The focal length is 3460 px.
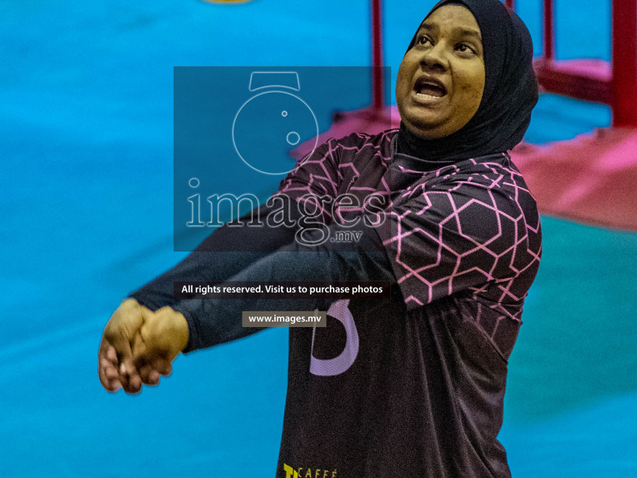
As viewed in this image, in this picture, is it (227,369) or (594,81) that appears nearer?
(227,369)

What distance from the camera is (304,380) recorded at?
7246mm

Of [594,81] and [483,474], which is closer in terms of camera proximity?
[483,474]

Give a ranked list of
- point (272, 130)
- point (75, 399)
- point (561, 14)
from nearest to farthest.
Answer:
point (75, 399)
point (272, 130)
point (561, 14)

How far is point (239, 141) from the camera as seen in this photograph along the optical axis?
19.2 metres

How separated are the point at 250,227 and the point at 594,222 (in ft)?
31.9

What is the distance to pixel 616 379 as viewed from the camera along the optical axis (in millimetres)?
14092

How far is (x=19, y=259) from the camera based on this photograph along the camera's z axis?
54.8 feet

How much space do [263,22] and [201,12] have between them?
0.70 meters

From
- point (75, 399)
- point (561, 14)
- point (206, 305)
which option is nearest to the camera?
point (206, 305)

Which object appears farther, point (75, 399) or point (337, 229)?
point (75, 399)

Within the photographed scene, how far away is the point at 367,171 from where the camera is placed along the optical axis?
7.38 meters

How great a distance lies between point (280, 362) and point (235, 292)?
8412 millimetres

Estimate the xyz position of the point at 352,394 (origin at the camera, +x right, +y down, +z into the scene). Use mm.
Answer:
(70, 321, 7154)

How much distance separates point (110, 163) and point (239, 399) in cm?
480

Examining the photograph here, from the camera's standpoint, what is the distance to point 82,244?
1697 centimetres

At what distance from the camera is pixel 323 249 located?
6.57m

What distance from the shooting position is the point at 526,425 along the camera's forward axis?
528 inches

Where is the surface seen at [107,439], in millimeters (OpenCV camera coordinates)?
(-830, 788, 13635)

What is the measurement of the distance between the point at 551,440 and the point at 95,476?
174 centimetres

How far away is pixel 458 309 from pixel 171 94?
45.8 feet

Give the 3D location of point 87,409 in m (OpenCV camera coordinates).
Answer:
(-0.94, 0.69, 14.09)

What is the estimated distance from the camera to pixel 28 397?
14232 mm
